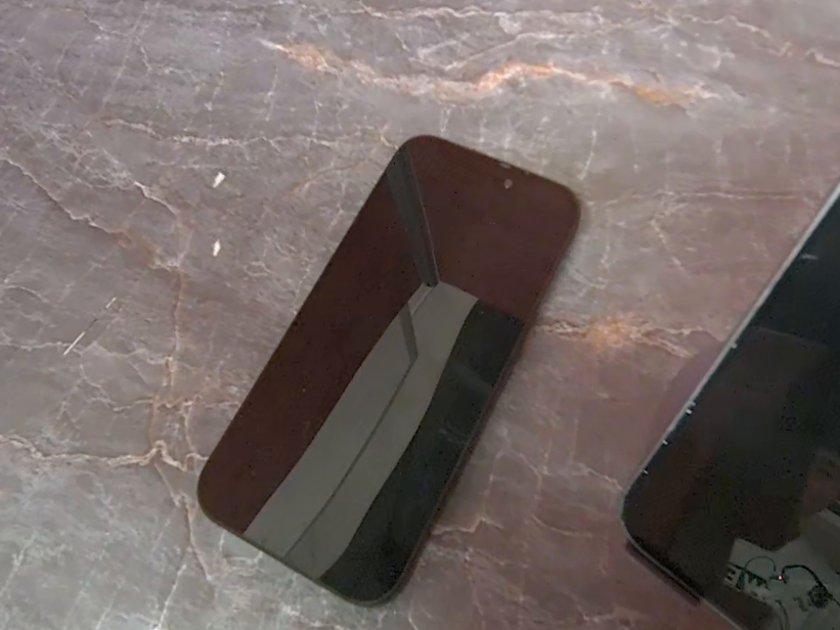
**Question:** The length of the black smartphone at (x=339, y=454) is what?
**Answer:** Looks like 14.6 centimetres.

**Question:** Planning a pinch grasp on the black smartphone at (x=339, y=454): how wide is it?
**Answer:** I'd say 7.1 centimetres.

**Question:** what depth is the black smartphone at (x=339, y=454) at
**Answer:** The camera is 21.3 centimetres from the black smartphone at (x=339, y=454).

